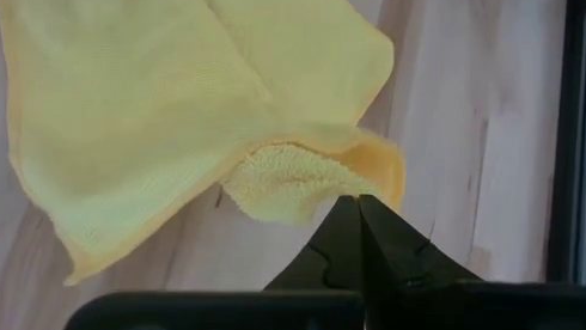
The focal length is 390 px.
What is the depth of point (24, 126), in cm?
19.4
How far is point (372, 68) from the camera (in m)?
0.276
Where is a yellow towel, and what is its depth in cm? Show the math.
Position in the image: (200, 65)
Edge pixels: (8, 107), (389, 71)
Apparent span = √((389 − 8)² + (107 − 71)²) = 383 px
Actual span ≈ 22.9 cm
Distance = focal length × actual span / apparent span = 390 × 22.9 / 383 = 23.3 cm
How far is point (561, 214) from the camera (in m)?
0.363
